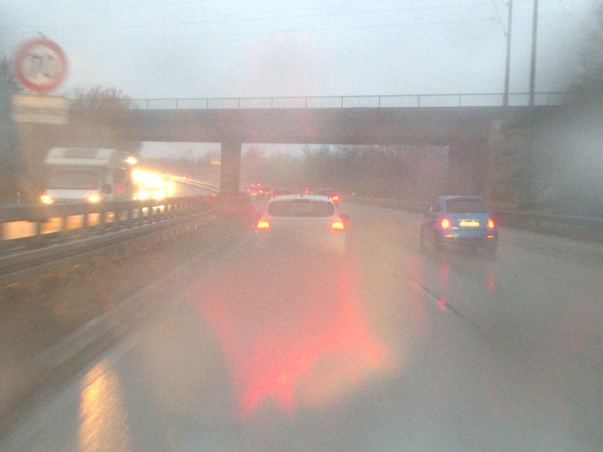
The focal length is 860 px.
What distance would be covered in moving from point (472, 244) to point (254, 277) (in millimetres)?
8290

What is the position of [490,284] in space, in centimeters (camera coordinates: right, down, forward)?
(468, 139, 2114)

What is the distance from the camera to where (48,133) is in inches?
482

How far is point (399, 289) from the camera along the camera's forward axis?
1408 centimetres

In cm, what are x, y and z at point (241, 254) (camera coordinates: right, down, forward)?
(-99, 46, 1452)

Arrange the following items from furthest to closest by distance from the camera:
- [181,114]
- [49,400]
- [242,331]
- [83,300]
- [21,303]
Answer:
[242,331] > [181,114] > [83,300] > [21,303] > [49,400]

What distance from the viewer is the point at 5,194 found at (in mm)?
12084

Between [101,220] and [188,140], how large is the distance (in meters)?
1.66

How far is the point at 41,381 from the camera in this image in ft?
23.3

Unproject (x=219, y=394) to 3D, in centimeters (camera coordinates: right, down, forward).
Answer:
(-65, 128, 691)

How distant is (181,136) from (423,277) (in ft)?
33.8

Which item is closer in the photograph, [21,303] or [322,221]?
[21,303]

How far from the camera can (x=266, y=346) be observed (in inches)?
571

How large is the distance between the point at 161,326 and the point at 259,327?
2.34 metres

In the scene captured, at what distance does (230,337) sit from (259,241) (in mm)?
1589

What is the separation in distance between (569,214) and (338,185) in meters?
28.5

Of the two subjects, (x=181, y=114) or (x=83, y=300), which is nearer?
(x=83, y=300)

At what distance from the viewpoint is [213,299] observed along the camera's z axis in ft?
41.0

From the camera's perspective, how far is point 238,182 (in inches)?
574

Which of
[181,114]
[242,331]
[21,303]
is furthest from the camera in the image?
[242,331]

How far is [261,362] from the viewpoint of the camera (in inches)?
570

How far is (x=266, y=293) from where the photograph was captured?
1453 cm

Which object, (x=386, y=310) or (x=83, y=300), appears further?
(x=386, y=310)
